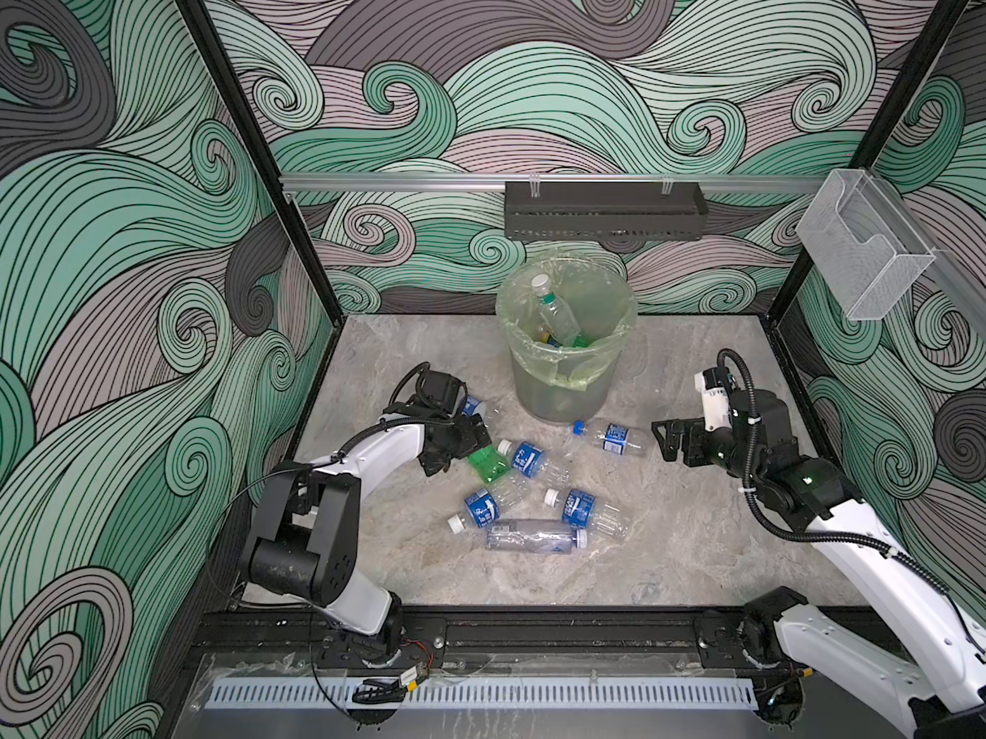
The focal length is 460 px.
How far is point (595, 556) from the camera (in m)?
0.844
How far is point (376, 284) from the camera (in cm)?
120.6
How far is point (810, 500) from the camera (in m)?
0.509
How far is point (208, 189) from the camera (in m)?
0.791
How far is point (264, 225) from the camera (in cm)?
95.9
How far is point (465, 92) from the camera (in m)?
0.854
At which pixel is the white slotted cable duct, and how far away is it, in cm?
(479, 692), 71.1 cm
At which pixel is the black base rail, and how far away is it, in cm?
(454, 639), 76.1 cm
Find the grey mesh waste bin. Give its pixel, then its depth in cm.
(545, 398), 96.5 cm
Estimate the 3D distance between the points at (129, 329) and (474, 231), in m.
0.662
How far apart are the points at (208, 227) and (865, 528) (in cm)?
103.6
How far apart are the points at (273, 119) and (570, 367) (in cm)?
74.1
